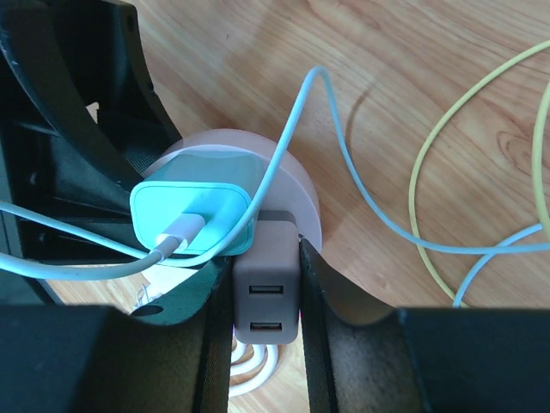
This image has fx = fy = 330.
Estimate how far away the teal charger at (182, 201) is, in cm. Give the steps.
Real span ~ 4.2 cm
Edges: (130, 201), (249, 203)
Span in the image = sqrt((249 - 130)**2 + (203 - 201)**2) = 119 px
Depth = focal length * real span / span in the image = 330 * 4.2 / 119 = 11.6 cm
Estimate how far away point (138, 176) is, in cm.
13.8
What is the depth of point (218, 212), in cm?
11.3
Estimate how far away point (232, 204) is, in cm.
11.1
